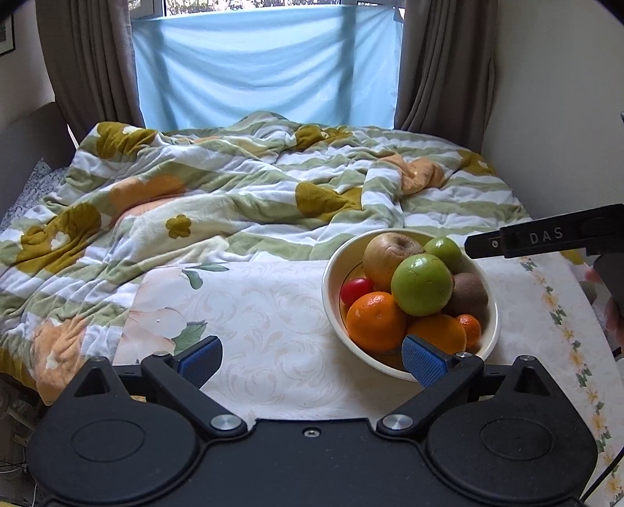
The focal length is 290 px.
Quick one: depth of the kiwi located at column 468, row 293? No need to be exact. 27 centimeters
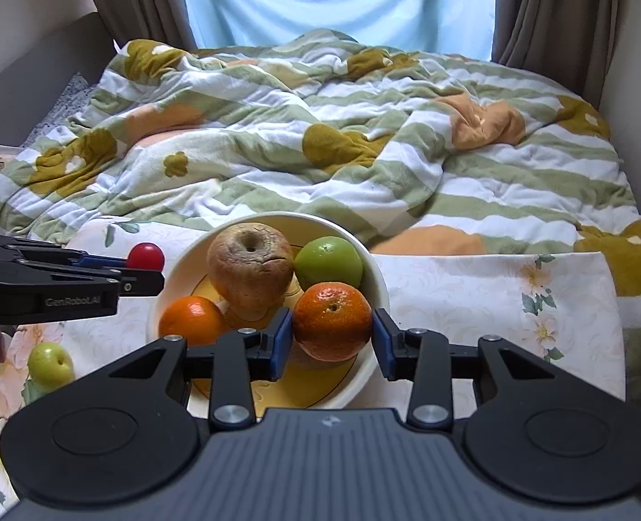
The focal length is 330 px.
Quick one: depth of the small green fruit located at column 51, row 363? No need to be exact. 23 centimeters
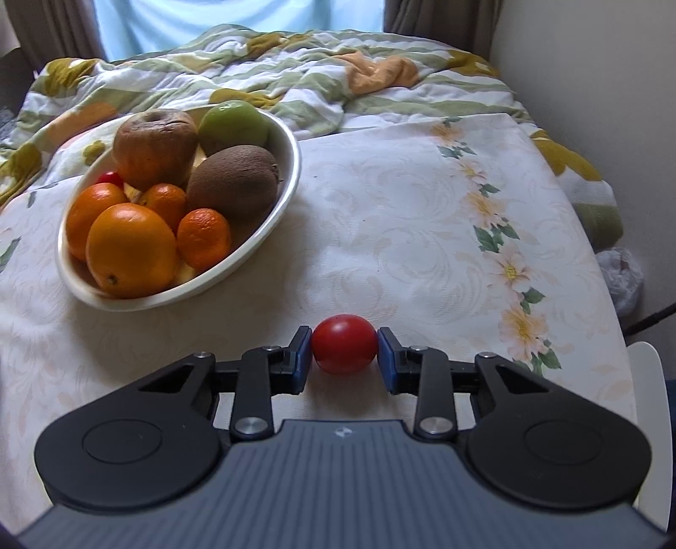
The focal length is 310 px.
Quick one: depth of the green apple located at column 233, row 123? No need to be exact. 20 centimeters
